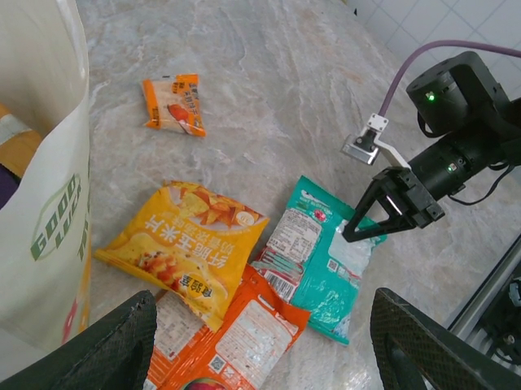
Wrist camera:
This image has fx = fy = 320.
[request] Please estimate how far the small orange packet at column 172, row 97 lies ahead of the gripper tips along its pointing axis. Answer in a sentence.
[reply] The forward offset of the small orange packet at column 172, row 97 from the gripper's fingertips along the tool axis is 0.365 metres.
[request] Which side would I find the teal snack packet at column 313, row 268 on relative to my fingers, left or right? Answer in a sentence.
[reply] Relative to my fingers, the teal snack packet at column 313, row 268 is on my right.
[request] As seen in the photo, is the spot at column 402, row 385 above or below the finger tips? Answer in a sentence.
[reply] In the photo, the spot at column 402, row 385 is below the finger tips.
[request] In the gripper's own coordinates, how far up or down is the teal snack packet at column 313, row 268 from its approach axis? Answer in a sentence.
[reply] The up/down move of the end effector in its own frame that lines it up with the teal snack packet at column 313, row 268 is 0.163 metres down.
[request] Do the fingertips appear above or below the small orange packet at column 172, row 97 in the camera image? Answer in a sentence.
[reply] In the camera image, the fingertips are below the small orange packet at column 172, row 97.
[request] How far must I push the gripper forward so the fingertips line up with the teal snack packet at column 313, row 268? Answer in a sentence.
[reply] For the fingertips to be even with the teal snack packet at column 313, row 268, the arm must advance 0.210 metres.
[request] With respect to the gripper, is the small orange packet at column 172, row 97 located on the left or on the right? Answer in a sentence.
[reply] Relative to the gripper, the small orange packet at column 172, row 97 is on the left.
